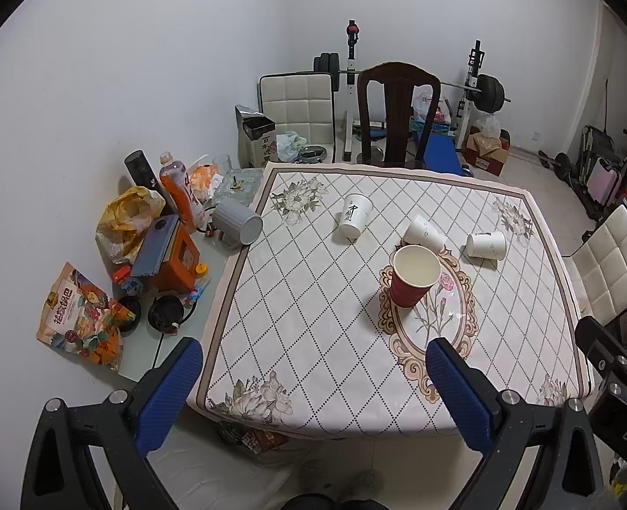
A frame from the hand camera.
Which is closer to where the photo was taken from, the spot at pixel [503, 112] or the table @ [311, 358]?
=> table @ [311, 358]
